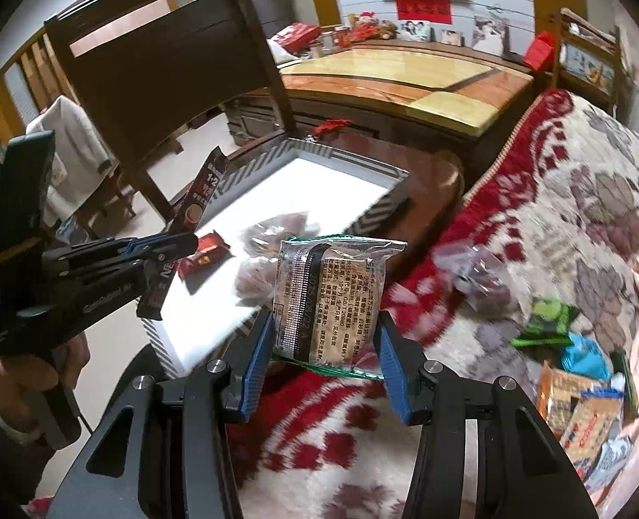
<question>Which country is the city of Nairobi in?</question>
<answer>Nairobi is in Kenya.</answer>
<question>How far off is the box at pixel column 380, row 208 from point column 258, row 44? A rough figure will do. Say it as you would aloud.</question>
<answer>Four hundred nine millimetres.</answer>
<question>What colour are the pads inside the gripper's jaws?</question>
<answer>The pads are blue.</answer>
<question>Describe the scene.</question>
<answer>A black gripper holds a clear-wrapped snack with a printed label above a red and cream floral cloth. More wrapped snacks lie on the cloth, and a tray with a patterned rim sits on a wooden chair. Behind it are a wooden table and another gripper held by a person's hand.</answer>
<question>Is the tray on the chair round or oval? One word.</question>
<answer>Rectangular</answer>
